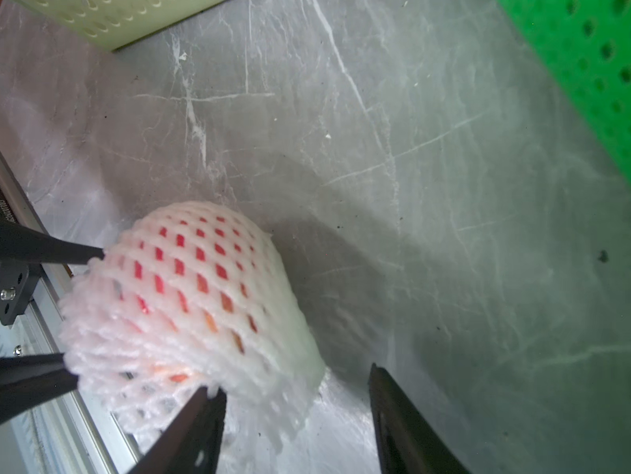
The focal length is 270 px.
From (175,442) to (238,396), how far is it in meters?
0.03

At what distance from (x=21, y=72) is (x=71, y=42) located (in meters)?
0.11

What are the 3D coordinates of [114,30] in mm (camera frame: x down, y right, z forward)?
(-151, -158, 195)

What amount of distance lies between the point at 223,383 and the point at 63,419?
0.24 m

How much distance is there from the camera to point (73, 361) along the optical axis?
0.297 ft

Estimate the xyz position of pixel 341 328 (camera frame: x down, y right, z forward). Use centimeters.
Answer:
(4.2, 1.2, 13.4)

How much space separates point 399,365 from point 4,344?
378mm

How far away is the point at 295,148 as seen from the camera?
0.15 m

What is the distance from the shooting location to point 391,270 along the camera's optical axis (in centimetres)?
12.7

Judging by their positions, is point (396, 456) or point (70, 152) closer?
point (396, 456)

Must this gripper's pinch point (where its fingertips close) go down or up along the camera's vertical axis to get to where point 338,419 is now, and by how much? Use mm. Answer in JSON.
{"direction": "down", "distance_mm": 33}

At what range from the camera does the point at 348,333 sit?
0.13 metres

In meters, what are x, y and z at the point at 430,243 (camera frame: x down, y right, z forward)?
(0.003, 0.051, 0.122)

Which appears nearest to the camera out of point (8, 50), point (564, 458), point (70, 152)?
point (564, 458)

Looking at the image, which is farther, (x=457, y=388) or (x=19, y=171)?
(x=19, y=171)

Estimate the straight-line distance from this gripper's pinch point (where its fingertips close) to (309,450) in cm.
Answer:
6.4

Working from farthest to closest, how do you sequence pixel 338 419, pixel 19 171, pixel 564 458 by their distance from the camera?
pixel 19 171 > pixel 338 419 > pixel 564 458

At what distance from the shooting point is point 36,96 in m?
0.27

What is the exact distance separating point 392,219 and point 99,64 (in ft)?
0.96

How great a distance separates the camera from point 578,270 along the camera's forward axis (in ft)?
0.34

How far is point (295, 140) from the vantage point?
150 millimetres

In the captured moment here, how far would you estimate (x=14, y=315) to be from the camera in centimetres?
24.3

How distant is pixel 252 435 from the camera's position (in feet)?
0.48

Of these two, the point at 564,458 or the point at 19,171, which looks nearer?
the point at 564,458

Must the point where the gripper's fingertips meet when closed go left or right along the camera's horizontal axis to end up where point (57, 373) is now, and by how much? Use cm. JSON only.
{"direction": "left", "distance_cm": 10.5}

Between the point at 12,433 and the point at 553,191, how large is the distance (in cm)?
43.8

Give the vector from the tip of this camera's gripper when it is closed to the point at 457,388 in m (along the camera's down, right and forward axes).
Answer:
(0.009, 0.064, 0.019)
